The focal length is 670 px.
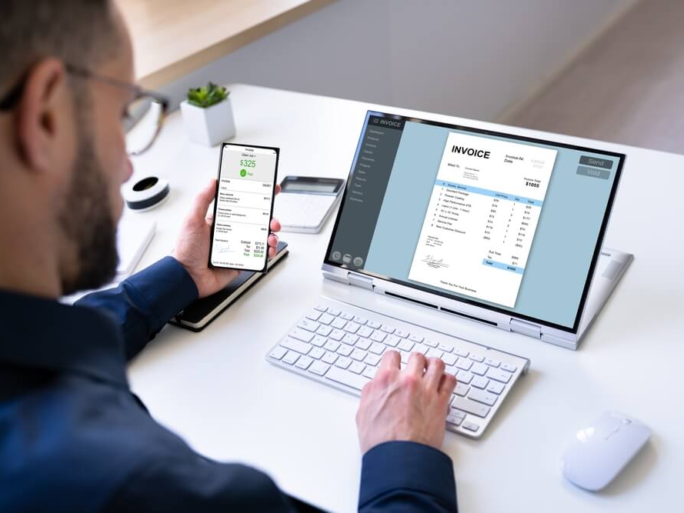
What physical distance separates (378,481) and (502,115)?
2543mm

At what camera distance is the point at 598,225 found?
894 mm

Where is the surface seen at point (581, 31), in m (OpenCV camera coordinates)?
(1.22, -1.15, 3.41)

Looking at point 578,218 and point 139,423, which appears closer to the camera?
point 139,423

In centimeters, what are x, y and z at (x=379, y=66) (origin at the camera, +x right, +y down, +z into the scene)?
(13, -67, 236)

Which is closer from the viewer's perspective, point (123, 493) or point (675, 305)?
point (123, 493)

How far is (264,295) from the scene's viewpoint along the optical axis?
1061 millimetres

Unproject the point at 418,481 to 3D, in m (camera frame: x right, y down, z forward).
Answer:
(0.08, 0.24, 0.70)

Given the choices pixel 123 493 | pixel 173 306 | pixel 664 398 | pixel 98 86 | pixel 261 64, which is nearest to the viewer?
pixel 123 493

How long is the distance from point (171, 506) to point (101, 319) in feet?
0.63

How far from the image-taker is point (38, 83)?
52cm

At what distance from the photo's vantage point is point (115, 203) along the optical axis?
2.19ft

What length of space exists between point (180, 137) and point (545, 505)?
1.20m

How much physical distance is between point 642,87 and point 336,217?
2.53 meters

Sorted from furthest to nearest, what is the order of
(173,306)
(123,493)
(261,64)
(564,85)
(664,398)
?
(564,85)
(261,64)
(173,306)
(664,398)
(123,493)

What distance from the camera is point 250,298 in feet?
3.47

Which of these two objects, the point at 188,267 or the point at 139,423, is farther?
the point at 188,267

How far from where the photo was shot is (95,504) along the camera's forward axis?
0.47 meters

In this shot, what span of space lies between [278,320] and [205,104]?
686 millimetres

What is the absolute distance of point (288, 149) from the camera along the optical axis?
1470mm

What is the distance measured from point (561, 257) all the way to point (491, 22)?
2039mm

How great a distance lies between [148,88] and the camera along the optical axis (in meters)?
1.57

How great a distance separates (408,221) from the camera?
3.27 feet
